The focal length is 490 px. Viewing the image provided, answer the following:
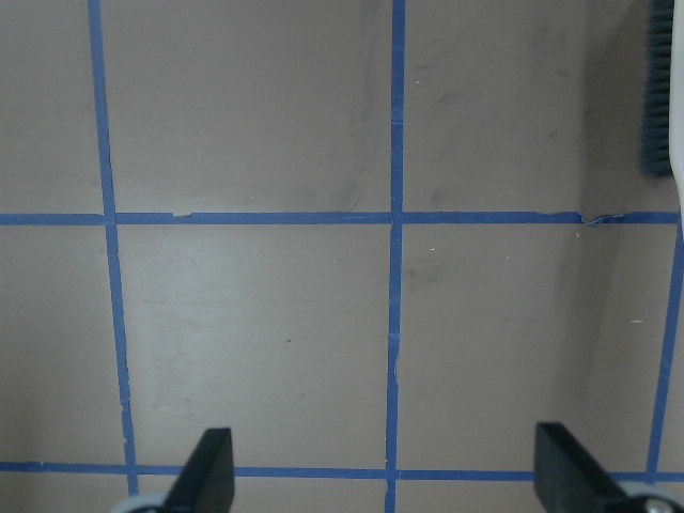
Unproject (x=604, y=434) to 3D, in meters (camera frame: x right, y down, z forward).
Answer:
(0.232, 0.164, 0.446)

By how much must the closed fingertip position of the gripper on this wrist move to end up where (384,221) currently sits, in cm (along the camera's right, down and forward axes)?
(1.9, -8.7, 25.8)

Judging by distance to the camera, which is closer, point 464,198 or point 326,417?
point 464,198

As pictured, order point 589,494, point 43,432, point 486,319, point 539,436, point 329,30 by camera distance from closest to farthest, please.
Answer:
point 589,494, point 539,436, point 329,30, point 486,319, point 43,432

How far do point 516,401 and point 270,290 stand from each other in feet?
0.791

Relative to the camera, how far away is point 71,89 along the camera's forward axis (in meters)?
0.404

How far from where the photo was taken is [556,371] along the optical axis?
436 mm

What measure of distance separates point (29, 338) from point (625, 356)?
534mm

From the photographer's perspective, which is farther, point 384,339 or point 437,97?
point 384,339

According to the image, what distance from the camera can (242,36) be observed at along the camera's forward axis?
39.3cm

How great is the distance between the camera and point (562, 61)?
38.9 centimetres

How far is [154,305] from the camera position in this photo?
439mm

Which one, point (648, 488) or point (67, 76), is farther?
point (648, 488)

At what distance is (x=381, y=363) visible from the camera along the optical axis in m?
0.441

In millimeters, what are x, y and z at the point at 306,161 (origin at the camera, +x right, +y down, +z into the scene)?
(-35, -76, 410)

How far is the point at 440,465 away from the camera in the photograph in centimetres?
45.7

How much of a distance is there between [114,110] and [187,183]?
0.271 feet

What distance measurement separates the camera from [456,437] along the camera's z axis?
0.452 metres

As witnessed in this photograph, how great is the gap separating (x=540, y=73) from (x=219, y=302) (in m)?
0.328

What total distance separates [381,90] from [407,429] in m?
0.299

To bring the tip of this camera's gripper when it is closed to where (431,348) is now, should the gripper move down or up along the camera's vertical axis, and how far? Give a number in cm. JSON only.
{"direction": "down", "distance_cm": 2.5}

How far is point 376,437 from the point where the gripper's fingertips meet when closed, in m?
0.315

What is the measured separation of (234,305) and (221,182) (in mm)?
108

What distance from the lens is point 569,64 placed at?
0.389m

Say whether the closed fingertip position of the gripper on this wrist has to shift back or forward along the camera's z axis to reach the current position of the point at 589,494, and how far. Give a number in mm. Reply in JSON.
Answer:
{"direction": "back", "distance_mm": 47}

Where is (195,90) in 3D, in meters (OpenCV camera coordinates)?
(-0.125, -0.133, 0.402)

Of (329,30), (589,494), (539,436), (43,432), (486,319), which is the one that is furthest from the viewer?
(43,432)
